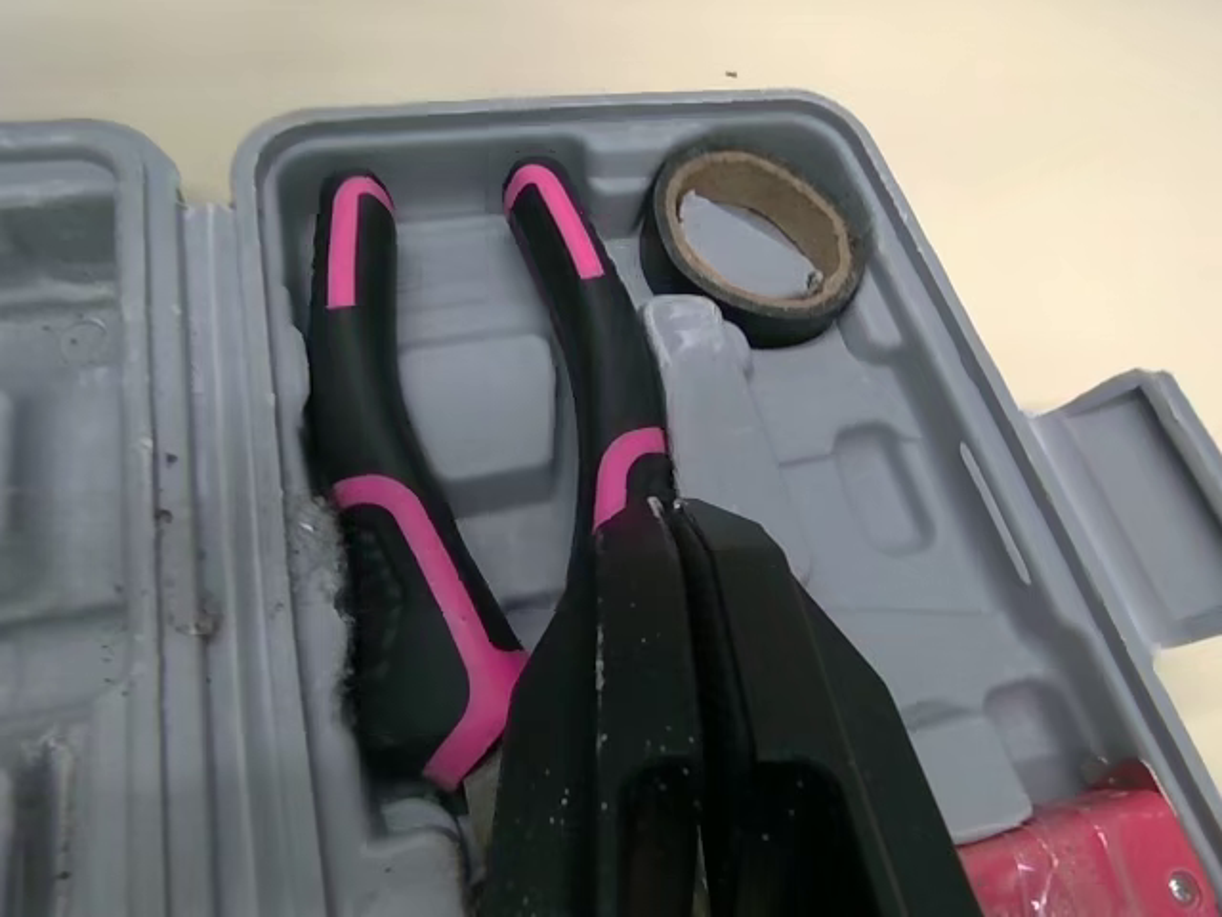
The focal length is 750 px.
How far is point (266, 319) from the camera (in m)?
0.109
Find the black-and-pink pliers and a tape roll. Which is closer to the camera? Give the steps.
Black-and-pink pliers: pixel (401, 572), depth ≈ 9.8 cm
Tape roll: pixel (760, 241), depth ≈ 14.5 cm
Compare the depths: 9.8 < 14.5
Closer: black-and-pink pliers
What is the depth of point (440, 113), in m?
0.131
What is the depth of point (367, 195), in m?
0.123
